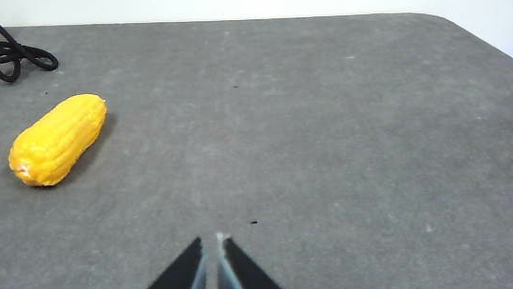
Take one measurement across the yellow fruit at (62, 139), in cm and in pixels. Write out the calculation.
Physical span ~ 4.3 cm
Edge pixels: (41, 118), (79, 156)
Span in pixels = sqrt((79 - 41)**2 + (156 - 118)**2) = 54 px
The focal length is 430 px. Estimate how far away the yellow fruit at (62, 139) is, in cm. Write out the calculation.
Distance = focal length * physical span / span in pixels = 430 * 4.3 / 54 = 34.2 cm
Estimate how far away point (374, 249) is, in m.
0.29
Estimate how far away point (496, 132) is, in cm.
40.3
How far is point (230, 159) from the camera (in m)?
0.38
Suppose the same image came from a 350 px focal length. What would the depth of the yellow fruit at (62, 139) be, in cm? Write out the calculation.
Distance = focal length * physical span / span in pixels = 350 * 4.3 / 54 = 27.9 cm
